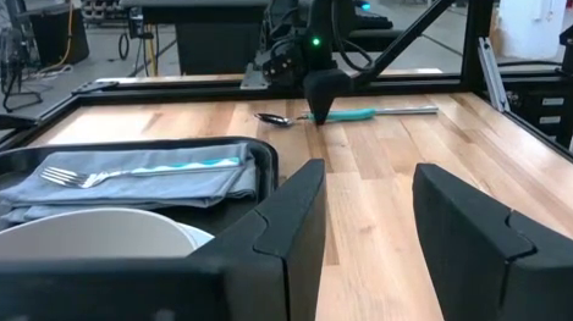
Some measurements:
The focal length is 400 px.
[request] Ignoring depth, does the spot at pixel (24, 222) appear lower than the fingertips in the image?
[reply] yes
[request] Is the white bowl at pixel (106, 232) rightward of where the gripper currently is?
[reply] no
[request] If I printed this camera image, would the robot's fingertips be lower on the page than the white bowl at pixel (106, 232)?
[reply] no
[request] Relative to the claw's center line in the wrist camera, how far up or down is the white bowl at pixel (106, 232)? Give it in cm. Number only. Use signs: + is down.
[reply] 12.4
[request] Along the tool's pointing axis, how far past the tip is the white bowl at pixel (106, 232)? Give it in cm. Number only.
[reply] 13.5
